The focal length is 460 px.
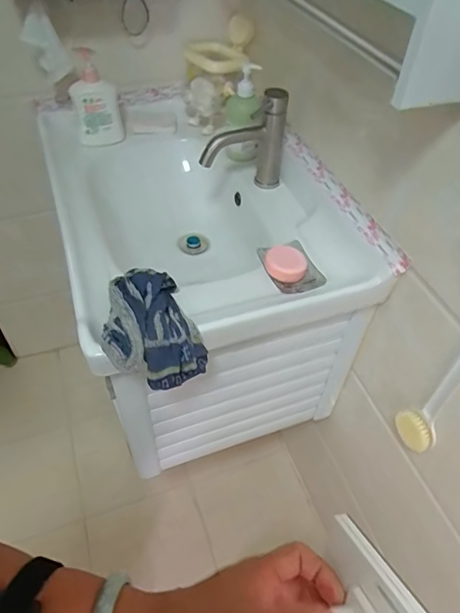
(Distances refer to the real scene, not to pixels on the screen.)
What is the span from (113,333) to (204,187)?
0.691 m

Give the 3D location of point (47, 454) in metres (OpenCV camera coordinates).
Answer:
(-0.548, 0.444, 1.371)

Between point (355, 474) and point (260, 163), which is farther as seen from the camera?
point (355, 474)

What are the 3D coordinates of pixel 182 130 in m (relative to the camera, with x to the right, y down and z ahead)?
(-0.115, -0.425, 1.102)

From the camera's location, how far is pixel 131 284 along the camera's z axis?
2.174 ft

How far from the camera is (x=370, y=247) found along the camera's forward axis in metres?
0.730

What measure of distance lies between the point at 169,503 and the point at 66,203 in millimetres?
884

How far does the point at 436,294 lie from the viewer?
64.5 centimetres

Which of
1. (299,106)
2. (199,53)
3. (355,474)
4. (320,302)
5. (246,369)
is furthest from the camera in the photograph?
(355,474)

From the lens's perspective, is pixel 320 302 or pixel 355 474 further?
pixel 355 474

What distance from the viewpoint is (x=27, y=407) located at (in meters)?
1.606

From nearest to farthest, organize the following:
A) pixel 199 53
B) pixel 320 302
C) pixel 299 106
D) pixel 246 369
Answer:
pixel 320 302 < pixel 246 369 < pixel 299 106 < pixel 199 53

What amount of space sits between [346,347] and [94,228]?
2.562 feet

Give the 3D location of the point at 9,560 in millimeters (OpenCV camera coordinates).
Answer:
(-153, 176, 316)

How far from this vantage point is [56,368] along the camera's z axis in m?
1.612

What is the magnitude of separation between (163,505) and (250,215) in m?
0.875

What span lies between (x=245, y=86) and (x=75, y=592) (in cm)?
89.2

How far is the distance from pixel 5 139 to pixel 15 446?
88.1 centimetres

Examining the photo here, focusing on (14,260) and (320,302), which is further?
(14,260)

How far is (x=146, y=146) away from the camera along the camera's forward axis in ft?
3.596

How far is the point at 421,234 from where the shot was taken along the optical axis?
65.2 cm

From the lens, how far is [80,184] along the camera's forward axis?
1145 mm

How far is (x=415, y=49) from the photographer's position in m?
0.433
